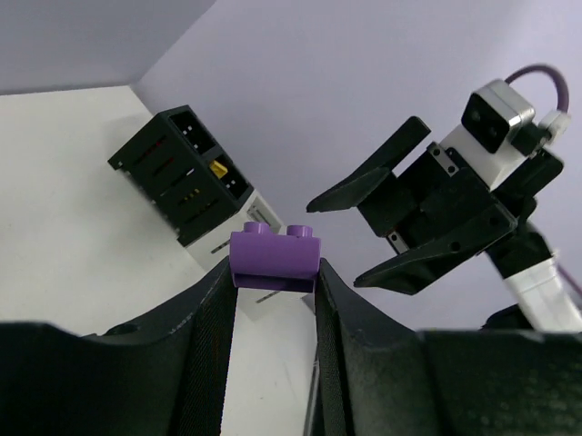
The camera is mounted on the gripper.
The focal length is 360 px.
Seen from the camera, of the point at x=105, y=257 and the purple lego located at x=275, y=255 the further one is the point at x=105, y=257.
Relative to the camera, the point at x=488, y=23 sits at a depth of 631 mm.
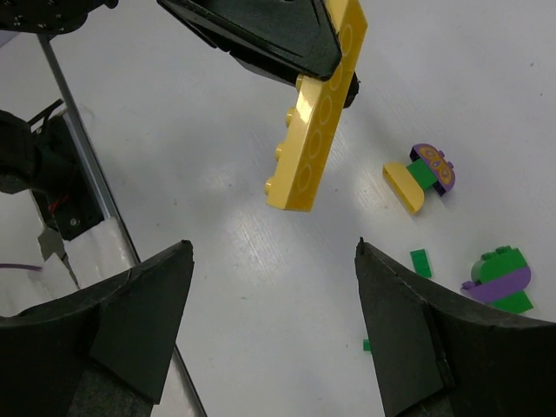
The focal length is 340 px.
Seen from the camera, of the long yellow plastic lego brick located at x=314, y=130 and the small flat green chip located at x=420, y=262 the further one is the small flat green chip.
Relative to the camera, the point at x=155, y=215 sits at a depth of 481 mm.
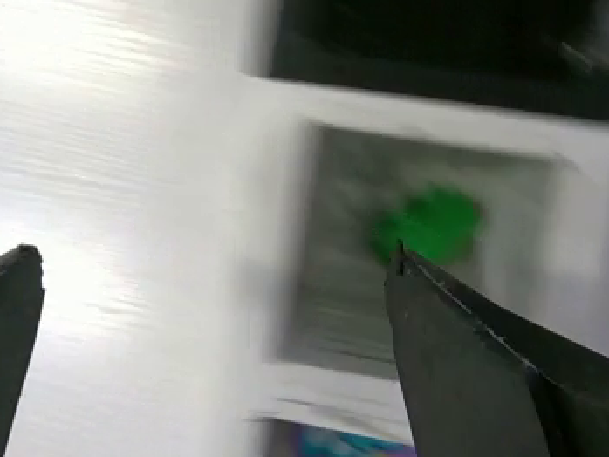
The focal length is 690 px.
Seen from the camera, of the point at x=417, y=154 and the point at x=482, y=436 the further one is the point at x=417, y=154.
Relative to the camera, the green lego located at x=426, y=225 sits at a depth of 305 mm.
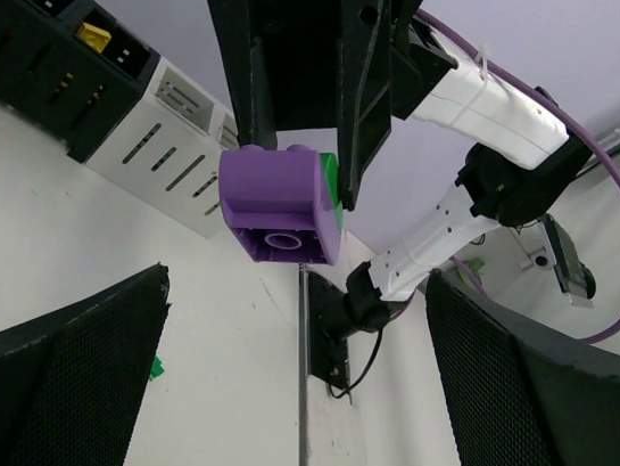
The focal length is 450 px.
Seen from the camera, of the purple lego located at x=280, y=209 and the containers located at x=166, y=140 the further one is the containers.
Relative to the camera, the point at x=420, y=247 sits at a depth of 580 mm.
